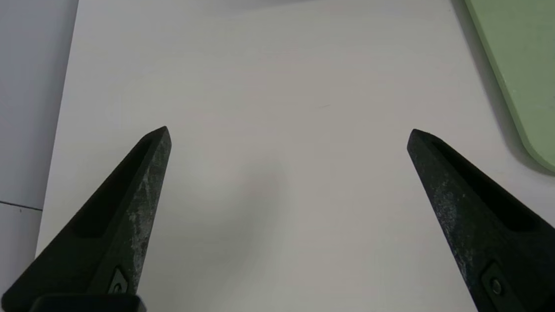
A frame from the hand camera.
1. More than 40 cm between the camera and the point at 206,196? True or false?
false
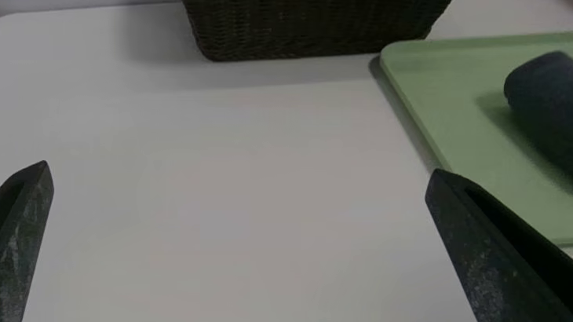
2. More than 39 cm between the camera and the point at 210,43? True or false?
true
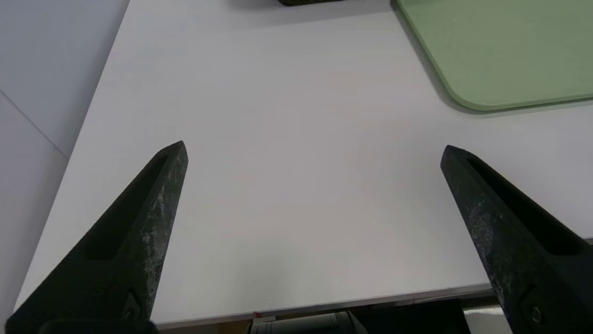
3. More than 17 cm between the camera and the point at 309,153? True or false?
true
